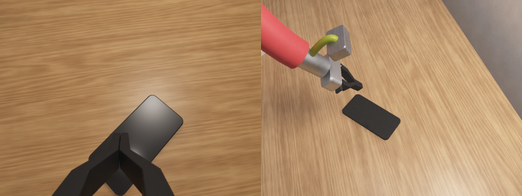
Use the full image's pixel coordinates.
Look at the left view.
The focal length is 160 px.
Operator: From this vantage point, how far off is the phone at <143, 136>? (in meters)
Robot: 0.252 meters.
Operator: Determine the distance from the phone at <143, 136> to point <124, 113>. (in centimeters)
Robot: 5.2 centimeters.
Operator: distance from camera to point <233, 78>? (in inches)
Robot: 11.9 inches.
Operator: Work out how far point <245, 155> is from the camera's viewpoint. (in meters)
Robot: 0.249 meters.
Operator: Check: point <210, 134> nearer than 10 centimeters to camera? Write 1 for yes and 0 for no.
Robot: 0
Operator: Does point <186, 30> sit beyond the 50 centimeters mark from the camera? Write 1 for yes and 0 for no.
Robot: 0
